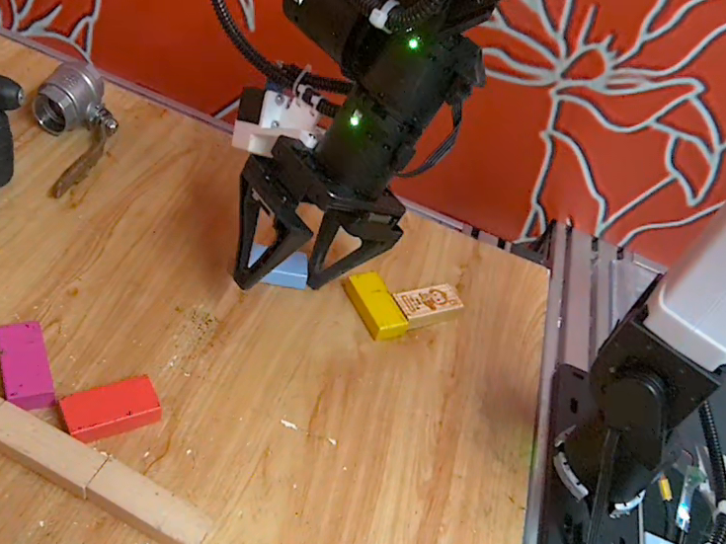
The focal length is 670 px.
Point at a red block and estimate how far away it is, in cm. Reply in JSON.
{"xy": [121, 407], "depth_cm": 43.7}
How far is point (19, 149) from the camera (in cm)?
59.5
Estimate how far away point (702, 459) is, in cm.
55.7
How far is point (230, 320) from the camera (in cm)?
52.8
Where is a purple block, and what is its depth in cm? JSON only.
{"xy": [22, 338], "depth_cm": 45.2}
